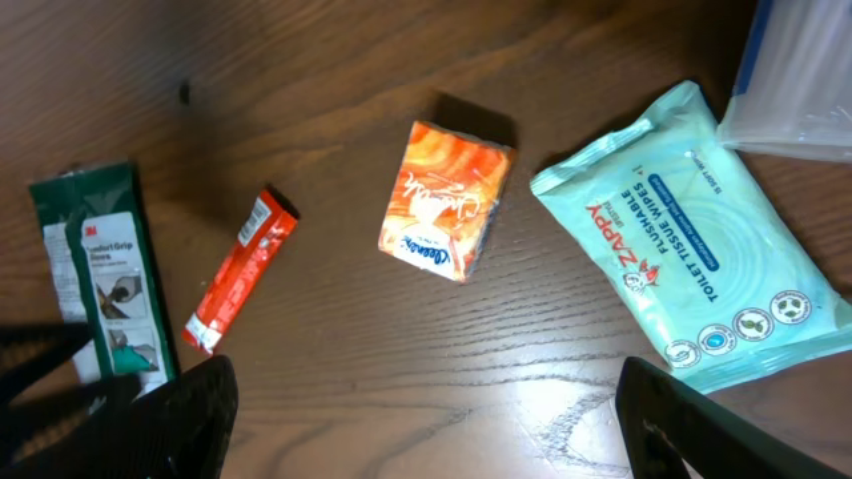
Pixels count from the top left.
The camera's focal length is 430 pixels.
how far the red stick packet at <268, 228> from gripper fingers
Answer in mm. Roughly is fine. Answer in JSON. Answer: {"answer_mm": 227}
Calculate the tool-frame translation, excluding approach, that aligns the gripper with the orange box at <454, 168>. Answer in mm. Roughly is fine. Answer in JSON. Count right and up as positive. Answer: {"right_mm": 15, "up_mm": 13}
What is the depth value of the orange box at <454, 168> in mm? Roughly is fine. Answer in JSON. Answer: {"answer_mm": 214}
